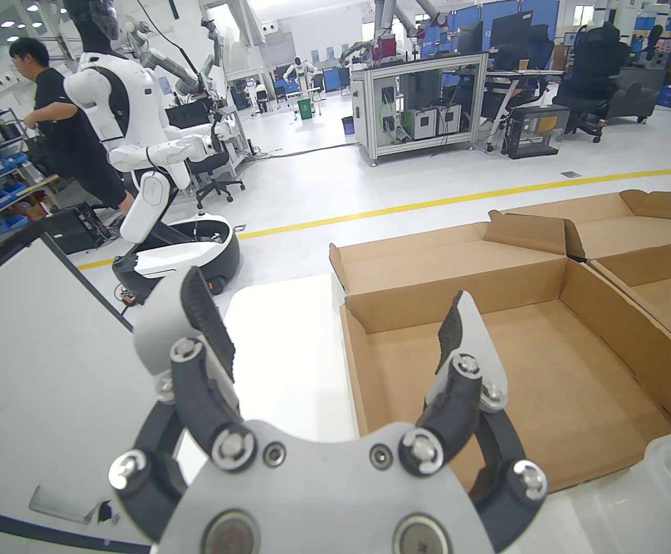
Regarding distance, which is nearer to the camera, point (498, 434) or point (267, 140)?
point (498, 434)

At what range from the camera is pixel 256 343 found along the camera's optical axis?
39.1cm

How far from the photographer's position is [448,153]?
271.7cm

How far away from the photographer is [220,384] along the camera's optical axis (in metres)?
0.082

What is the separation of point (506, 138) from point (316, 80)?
4.892 meters

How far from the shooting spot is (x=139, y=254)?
1.468 m

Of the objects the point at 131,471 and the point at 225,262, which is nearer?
the point at 131,471

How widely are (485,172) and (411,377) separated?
265.9 cm

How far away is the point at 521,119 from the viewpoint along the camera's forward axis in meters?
2.296

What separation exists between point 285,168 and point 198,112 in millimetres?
1121

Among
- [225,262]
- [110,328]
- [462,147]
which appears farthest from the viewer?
[462,147]

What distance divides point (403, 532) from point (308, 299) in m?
0.407

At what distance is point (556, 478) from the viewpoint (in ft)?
0.661

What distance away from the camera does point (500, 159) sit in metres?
2.451

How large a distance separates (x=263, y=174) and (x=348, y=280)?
3264mm

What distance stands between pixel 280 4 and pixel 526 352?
282.69 inches

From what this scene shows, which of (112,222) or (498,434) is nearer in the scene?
(498,434)

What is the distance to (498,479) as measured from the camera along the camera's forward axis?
0.200 ft

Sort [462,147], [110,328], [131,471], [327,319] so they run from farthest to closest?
1. [462,147]
2. [110,328]
3. [327,319]
4. [131,471]

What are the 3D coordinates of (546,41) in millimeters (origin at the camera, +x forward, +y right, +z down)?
(2084, 2093, -2276)

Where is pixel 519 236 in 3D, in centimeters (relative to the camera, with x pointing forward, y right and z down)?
(41.5, 32.7, -7.5)

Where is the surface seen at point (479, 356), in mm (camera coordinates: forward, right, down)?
(87, 54, 27)

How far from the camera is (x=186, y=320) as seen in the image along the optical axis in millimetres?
88
